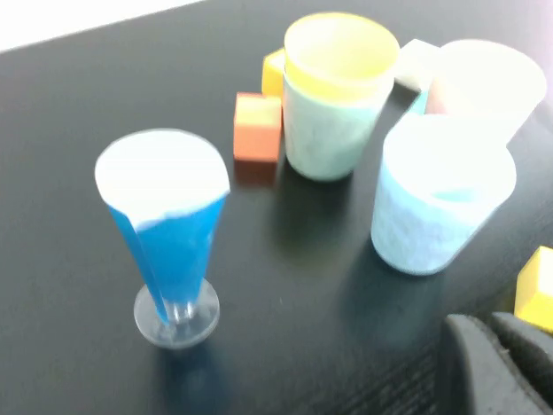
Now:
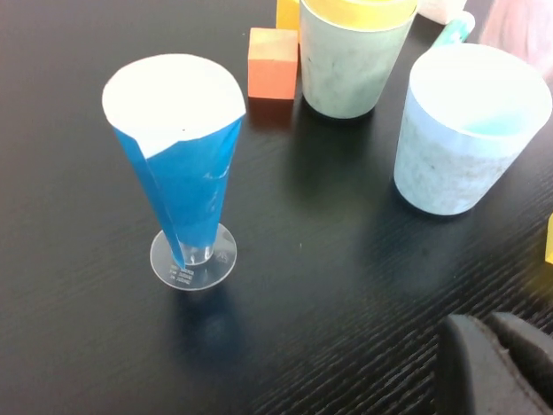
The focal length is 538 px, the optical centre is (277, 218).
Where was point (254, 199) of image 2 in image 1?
[238, 257]
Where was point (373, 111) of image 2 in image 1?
[352, 173]
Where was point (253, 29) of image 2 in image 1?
[239, 95]
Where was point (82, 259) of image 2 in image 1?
[72, 315]
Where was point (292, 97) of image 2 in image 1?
[276, 159]
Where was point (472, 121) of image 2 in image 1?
[442, 186]
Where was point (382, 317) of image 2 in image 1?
[358, 373]
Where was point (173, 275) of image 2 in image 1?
[156, 330]
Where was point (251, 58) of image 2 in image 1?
[238, 123]
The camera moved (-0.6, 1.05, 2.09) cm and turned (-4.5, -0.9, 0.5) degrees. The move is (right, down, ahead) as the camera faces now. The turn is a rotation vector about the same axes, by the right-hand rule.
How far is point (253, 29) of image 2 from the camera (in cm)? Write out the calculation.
Match in image 1: (239, 95)
Lens distortion: small
With the camera's turn undone = (239, 95) rotated by (4.5, 0.9, -0.5) degrees = (245, 50)
Parallax in y = 50 − 29 = 21 px
Pixels from centre = 50 − 218 = -168 px
Depth = (focal length × move down − pixels from centre × move ahead) ÷ parallax = (538 × 1.05 − (-168) × 2.09) ÷ 21 = (564.9 − (-351.12)) ÷ 21 = 916.02 ÷ 21 = 43.6 cm
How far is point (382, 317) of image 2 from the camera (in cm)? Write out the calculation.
Match in image 1: (358, 373)
Lens distortion: small
With the camera's turn undone = (358, 373) rotated by (4.5, 0.9, -0.5) degrees = (366, 328)
Parallax in x = 366 − 382 = -16 px
Pixels from centre = 366 − 277 = 89 px
Depth = (focal length × move right − pixels from centre × move ahead) ÷ parallax = (538 × (-0.6) − 89 × 2.09) ÷ (-16) = (-322.8 − 186.01) ÷ (-16) = -508.81 ÷ (-16) = 31.8 cm
